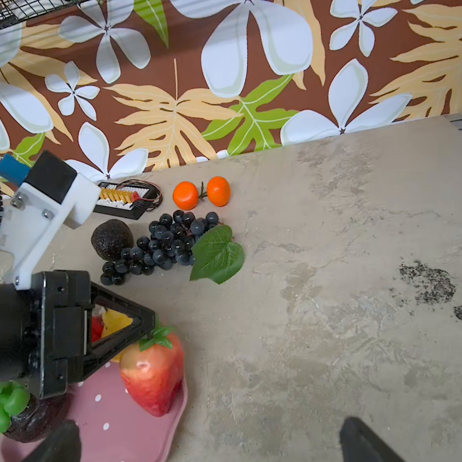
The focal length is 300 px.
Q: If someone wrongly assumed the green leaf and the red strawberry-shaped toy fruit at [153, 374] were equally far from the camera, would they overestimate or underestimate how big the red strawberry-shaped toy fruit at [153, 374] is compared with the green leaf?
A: overestimate
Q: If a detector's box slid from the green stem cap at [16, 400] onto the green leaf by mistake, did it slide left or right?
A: right
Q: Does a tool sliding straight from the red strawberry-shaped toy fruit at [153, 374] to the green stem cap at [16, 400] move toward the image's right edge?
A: no
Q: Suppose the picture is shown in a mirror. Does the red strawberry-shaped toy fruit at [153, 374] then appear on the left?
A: no
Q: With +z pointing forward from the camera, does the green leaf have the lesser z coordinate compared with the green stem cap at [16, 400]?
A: no
